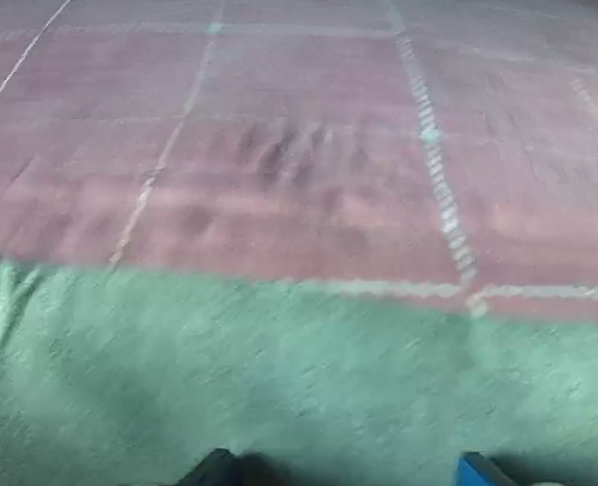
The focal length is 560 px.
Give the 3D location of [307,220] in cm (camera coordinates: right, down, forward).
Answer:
(0.4, -1.0, 25.1)

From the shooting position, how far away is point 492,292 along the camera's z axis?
221 millimetres

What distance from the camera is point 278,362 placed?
174mm

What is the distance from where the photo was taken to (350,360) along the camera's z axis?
17.5 cm

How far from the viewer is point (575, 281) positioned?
0.231 meters

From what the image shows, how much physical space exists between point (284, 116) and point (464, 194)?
4.52 inches

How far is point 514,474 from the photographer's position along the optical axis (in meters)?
0.147

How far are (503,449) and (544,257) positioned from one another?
0.118 m

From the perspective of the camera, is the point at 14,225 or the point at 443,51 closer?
the point at 14,225

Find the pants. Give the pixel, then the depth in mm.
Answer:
(288,376), 171 mm

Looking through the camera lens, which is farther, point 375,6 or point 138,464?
point 375,6

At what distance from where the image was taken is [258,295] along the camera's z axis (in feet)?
0.633

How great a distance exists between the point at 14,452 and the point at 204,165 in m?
0.172

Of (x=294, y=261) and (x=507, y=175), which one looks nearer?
(x=294, y=261)

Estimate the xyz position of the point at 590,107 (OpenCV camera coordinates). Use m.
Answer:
(0.222, -0.114, 0.389)

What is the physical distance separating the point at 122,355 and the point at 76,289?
0.037 metres

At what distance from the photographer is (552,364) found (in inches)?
6.80

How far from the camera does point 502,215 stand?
26.6 centimetres
